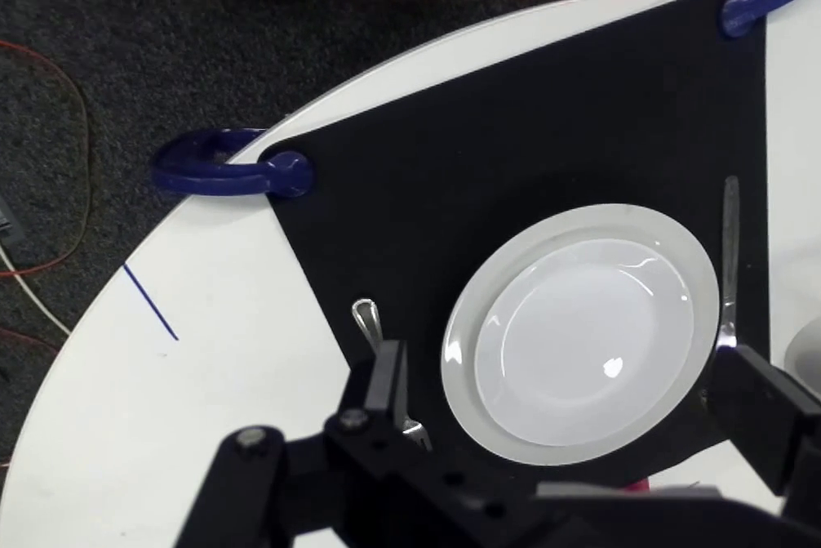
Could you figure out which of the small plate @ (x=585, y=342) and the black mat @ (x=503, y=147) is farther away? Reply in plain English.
As for the small plate @ (x=585, y=342) and the black mat, the farther away is the small plate.
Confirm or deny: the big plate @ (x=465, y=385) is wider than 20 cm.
yes
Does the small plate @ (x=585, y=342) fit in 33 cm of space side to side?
yes
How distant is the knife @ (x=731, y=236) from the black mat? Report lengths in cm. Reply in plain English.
The 3D distance between the black mat and the knife comes to 22 cm.
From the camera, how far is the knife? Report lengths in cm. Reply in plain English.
The knife has a depth from the camera of 47 cm.
